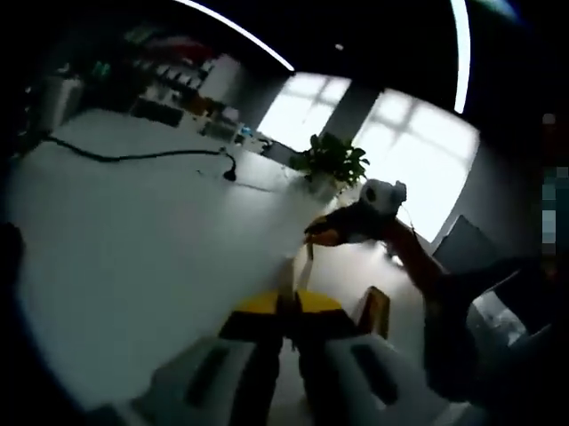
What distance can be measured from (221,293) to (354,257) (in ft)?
1.06

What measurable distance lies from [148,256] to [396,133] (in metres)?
3.05

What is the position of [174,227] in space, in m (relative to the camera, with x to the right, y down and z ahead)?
(-0.131, 0.018, 0.182)

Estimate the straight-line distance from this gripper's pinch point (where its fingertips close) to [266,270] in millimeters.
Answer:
91

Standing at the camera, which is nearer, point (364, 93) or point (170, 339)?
point (170, 339)

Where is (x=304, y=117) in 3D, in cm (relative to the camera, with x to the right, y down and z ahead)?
(28.8, -187.9, 338.1)

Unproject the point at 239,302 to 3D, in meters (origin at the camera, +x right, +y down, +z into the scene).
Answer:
(-0.045, 0.080, 0.147)

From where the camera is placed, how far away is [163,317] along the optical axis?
0.301 ft

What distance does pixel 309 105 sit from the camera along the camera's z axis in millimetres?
3332

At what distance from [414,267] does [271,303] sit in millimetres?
327

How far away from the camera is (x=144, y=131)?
405 millimetres

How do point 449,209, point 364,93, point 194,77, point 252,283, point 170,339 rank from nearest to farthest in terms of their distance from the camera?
point 170,339 → point 252,283 → point 449,209 → point 364,93 → point 194,77

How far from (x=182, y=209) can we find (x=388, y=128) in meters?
3.03

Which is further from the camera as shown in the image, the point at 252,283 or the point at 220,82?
the point at 220,82

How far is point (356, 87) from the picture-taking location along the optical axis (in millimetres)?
2732

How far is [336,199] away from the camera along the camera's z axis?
1001 mm

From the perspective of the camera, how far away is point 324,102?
313.1cm

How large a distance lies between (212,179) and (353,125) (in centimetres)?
301.4

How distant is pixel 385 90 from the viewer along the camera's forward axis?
94.58 inches

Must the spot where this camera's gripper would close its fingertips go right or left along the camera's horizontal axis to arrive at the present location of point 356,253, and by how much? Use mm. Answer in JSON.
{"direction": "right", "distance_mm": 167}

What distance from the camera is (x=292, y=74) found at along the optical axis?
372.0 cm

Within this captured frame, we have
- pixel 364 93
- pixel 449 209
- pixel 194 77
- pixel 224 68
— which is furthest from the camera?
pixel 224 68

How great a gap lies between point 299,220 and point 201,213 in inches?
9.44

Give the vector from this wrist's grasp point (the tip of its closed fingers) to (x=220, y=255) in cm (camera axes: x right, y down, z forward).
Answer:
(-7.4, -0.3, 6.5)

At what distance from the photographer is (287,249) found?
28.0 centimetres

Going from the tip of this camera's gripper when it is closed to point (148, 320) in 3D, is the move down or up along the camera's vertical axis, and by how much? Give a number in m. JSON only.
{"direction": "down", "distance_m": 0.023}
